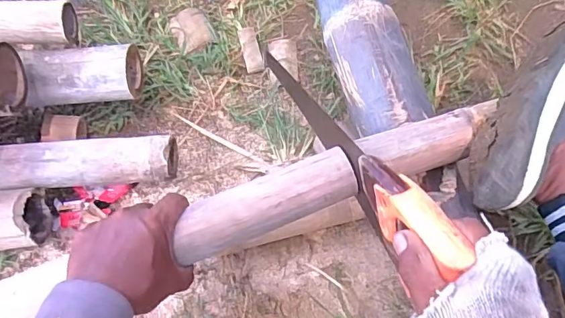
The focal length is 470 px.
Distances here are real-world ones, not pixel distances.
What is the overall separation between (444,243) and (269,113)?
44.7cm

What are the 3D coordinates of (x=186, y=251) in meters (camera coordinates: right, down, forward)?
(-0.090, 0.087, 0.444)

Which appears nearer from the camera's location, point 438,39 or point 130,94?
point 130,94

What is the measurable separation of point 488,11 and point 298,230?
0.54 meters

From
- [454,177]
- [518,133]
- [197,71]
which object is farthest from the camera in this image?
[197,71]

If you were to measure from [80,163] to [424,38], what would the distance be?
59.5cm

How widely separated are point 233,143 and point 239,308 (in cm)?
27.7

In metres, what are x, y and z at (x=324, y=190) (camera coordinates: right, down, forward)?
(0.041, 0.031, 0.462)

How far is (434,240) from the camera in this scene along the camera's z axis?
1.064 feet

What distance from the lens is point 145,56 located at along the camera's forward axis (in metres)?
0.84

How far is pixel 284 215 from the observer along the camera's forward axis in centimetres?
46.2

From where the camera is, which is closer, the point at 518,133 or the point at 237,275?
the point at 518,133

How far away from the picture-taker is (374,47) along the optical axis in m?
0.58

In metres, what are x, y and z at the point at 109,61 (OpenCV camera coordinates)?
(-0.239, -0.134, 0.648)

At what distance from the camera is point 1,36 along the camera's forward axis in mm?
658

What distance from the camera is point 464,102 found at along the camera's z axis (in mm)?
755

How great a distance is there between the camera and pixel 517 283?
0.966ft

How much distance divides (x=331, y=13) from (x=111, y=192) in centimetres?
40.5

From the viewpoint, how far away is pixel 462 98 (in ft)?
2.48

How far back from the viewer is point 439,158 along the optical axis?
0.49 metres

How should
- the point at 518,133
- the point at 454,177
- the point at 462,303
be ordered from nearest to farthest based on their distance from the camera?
the point at 462,303
the point at 518,133
the point at 454,177

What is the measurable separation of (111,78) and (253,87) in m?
0.24

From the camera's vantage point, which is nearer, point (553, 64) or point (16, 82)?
point (553, 64)
